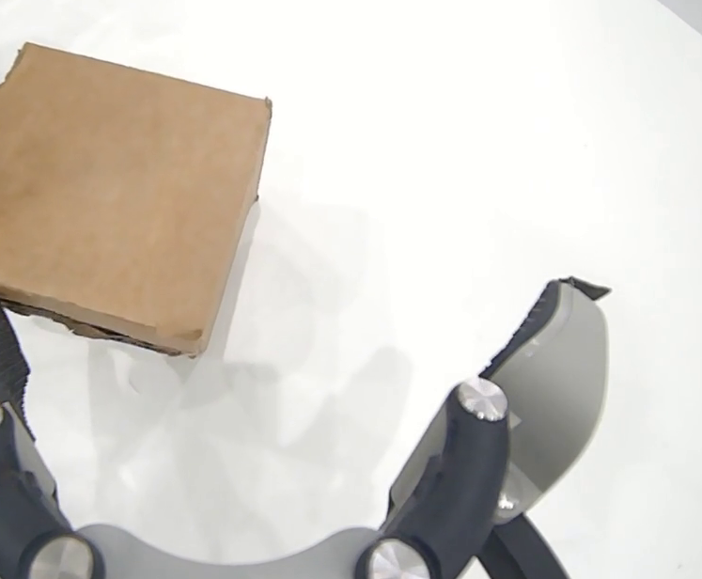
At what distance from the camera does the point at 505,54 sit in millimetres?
249

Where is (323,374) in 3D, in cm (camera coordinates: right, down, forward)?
(-1.4, 3.9, 20.6)

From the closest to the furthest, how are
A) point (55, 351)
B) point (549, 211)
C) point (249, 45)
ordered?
point (55, 351), point (249, 45), point (549, 211)

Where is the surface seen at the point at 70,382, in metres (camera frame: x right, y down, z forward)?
(-0.124, 0.042, 0.178)

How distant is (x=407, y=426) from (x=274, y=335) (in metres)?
0.072

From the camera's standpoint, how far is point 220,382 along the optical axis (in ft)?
0.638

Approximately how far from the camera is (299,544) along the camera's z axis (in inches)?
7.69

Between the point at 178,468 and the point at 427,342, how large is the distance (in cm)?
12.5

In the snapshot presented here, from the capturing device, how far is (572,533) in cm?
22.6

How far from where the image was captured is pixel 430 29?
0.790 ft

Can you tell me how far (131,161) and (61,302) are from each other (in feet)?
0.143

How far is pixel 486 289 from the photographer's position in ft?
0.754

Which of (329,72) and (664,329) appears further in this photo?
(664,329)

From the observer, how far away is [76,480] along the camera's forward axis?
0.573 ft

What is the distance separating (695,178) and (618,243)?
0.063 meters

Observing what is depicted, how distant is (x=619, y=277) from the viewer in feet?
0.812

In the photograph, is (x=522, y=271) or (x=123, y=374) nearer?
(x=123, y=374)

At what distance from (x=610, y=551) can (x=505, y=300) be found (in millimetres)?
123

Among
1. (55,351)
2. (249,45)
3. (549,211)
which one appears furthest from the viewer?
(549,211)

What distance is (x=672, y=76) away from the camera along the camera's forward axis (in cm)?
27.2

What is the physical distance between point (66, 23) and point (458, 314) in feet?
0.801

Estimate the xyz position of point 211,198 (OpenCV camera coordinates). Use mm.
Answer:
(-38, -24, 116)

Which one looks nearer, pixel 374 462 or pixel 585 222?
pixel 374 462
